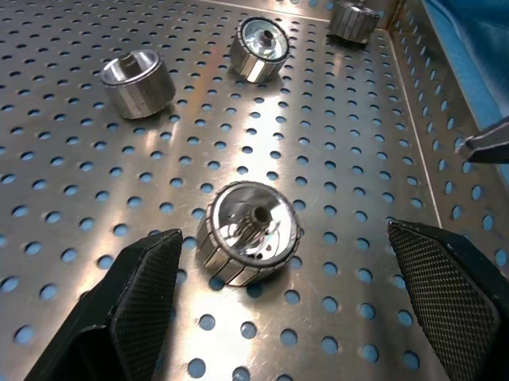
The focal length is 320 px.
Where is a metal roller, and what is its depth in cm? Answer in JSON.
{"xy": [248, 237], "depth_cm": 11.2}
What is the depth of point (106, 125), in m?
0.17
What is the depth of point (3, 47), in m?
0.20
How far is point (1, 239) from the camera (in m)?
0.12
